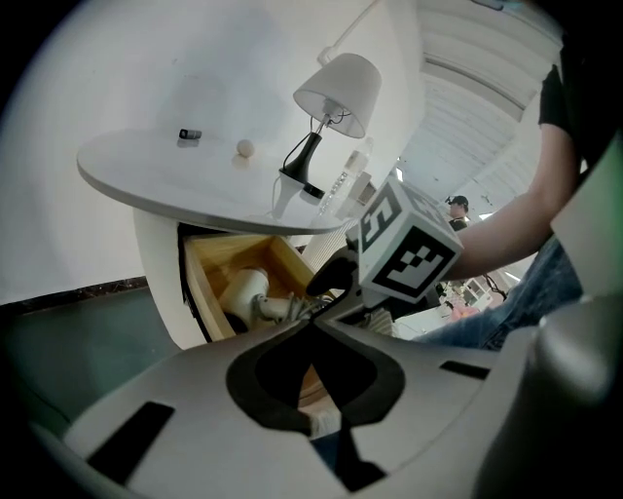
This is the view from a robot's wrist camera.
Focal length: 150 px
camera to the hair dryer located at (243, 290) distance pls About 22.1 centimetres.
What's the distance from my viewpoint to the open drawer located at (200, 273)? Around 17.6 centimetres.
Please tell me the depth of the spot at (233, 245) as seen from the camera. The camera is 28.5 centimetres from the spot at (233, 245).
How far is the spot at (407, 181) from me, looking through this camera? Somewhere near 439.6 centimetres.
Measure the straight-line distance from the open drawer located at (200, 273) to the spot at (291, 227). I'd say 15.8 centimetres.
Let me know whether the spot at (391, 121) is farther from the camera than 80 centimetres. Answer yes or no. yes
